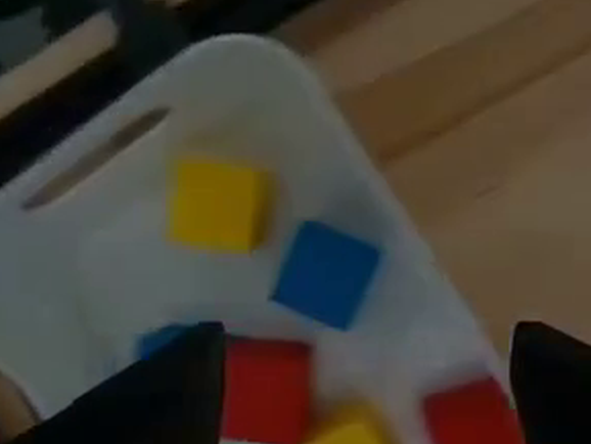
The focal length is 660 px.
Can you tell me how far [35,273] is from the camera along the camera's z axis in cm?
25.9

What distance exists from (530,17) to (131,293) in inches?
7.41

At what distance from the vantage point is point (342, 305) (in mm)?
230

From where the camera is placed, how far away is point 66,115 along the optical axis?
0.267 m

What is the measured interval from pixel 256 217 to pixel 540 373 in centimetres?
15.7

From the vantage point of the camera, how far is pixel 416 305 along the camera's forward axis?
25.3 cm

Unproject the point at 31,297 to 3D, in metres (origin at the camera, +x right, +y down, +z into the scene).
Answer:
(-0.101, 0.029, 0.257)

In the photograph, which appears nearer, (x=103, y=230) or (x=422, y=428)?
(x=422, y=428)

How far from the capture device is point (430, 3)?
24.8 centimetres

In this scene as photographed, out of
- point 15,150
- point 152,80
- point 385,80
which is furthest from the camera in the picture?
point 15,150

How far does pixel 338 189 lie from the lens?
25.7cm

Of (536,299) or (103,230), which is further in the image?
(103,230)

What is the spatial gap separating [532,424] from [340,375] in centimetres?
16.7

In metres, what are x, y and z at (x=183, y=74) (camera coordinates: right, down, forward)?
(-0.031, -0.041, 0.189)

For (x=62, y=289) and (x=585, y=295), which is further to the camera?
(x=62, y=289)

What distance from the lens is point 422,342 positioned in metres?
0.253

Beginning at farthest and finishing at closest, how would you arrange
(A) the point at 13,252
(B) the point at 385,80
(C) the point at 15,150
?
(C) the point at 15,150 > (B) the point at 385,80 > (A) the point at 13,252

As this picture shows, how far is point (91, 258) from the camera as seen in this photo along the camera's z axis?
0.905 feet

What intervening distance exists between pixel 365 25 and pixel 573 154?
92 millimetres

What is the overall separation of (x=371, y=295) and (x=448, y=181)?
2.08 inches

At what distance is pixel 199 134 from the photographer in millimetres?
265

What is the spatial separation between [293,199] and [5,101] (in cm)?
12.4

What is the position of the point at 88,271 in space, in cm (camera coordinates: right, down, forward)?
(-8.5, 2.0, 27.6)
